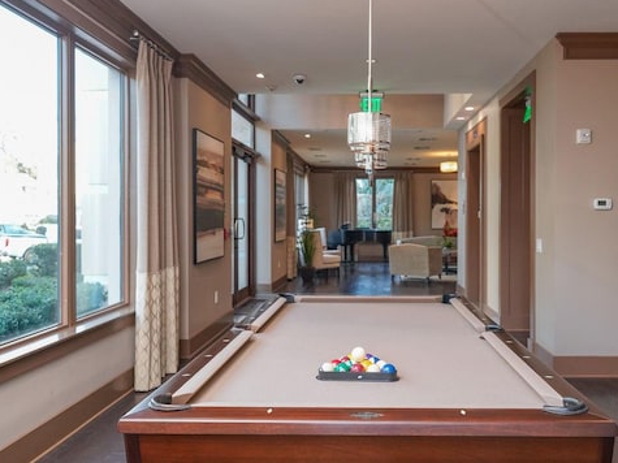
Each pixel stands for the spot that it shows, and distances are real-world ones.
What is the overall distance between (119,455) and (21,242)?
4.12 ft

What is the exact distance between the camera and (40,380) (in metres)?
2.98

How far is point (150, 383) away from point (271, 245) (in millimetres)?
4875

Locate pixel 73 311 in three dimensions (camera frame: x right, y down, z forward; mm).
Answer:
(-1454, 496, 3444)

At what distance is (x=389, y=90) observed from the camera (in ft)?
19.2

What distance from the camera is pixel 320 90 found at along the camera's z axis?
5874mm

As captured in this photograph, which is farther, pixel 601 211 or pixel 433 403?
pixel 601 211

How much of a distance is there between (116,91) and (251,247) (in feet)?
15.2

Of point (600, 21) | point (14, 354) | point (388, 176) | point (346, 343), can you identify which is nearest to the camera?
point (346, 343)

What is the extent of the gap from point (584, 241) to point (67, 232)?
3678 millimetres

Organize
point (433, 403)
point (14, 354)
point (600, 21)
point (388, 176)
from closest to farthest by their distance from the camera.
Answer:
point (433, 403), point (14, 354), point (600, 21), point (388, 176)

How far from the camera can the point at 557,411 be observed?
1.40m

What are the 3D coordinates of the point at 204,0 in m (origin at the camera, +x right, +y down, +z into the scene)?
(-0.66, -1.48, 3.48)

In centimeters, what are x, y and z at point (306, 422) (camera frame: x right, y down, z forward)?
(-1, 50, 141)

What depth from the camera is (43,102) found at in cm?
324

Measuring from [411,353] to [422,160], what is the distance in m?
11.8

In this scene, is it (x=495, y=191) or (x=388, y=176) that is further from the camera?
(x=388, y=176)

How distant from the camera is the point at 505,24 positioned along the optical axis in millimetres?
3726

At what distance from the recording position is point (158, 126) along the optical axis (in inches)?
162

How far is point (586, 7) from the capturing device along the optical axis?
134 inches

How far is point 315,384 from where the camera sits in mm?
1717

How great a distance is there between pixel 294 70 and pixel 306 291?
429cm

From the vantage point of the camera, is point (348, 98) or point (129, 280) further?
point (348, 98)
